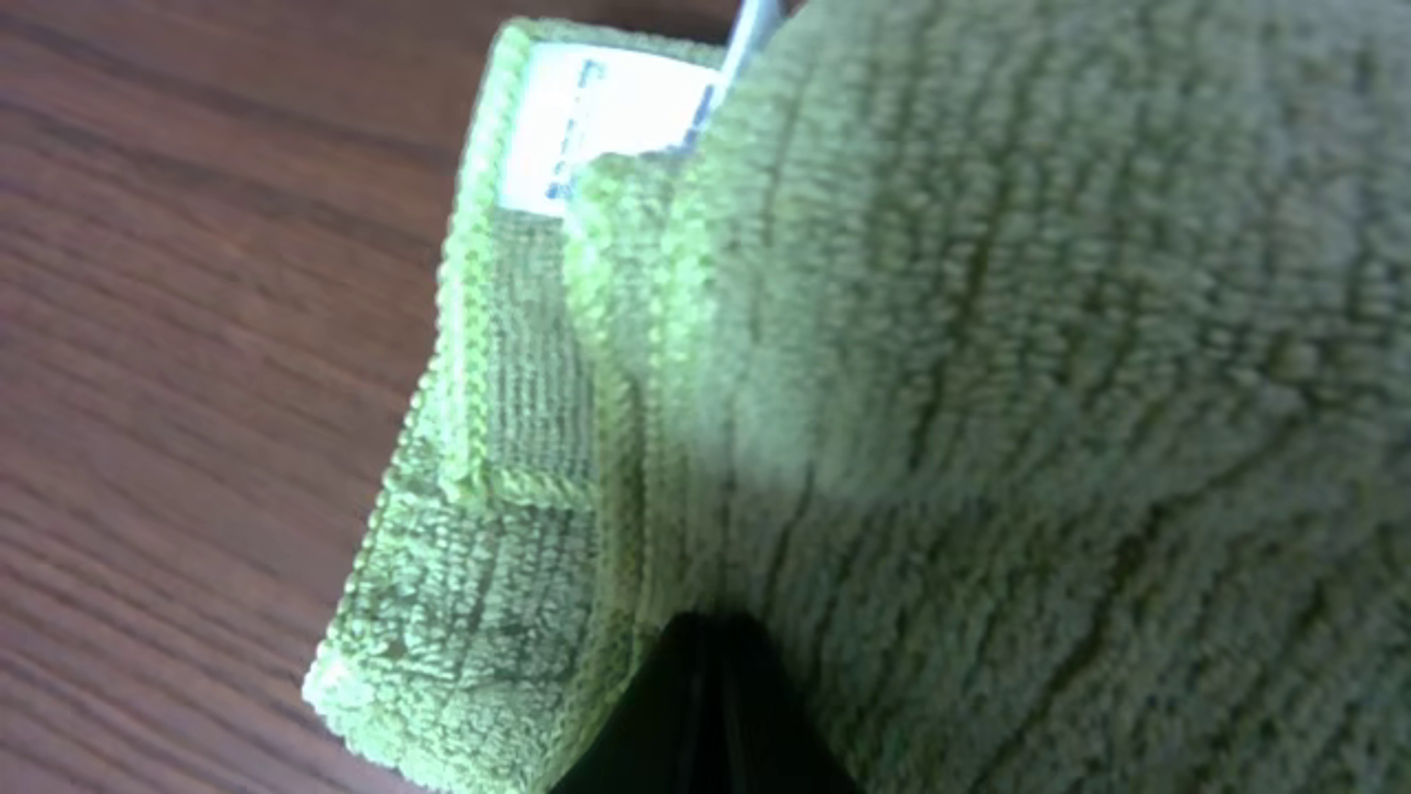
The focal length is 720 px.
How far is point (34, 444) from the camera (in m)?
0.122
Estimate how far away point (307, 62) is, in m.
0.120
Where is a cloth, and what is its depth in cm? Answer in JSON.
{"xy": [922, 382], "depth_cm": 9.1}
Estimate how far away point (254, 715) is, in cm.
11.4
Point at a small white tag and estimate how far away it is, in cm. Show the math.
Position in the image: (614, 100)
Endpoints: (513, 118), (667, 149)
Size in pixels = sqrt((667 - 513)^2 + (149 - 118)^2) = 157 px
True size ≈ 2.3 cm
Distance from the camera = focal length * true size / size in pixels = 720 * 2.3 / 157 = 10.5 cm
